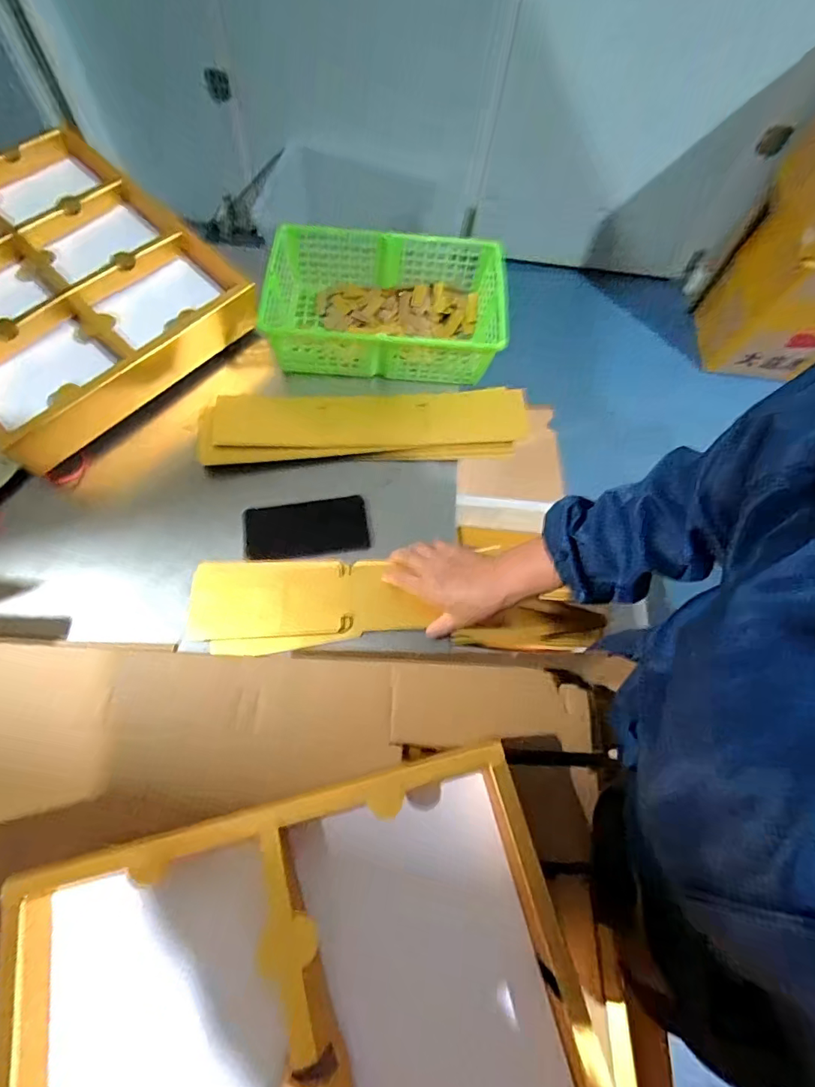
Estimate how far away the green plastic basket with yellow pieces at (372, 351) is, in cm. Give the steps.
Opposite edges: (258, 300), (508, 318)
True span ≈ 38.1 cm
Span in pixels = √((508 - 258)² + (318 - 300)²) = 251 px
Focal length ≈ 480 px
Distance from the camera = focal length × true span / span in pixels = 480 × 38.1 / 251 = 72.9 cm
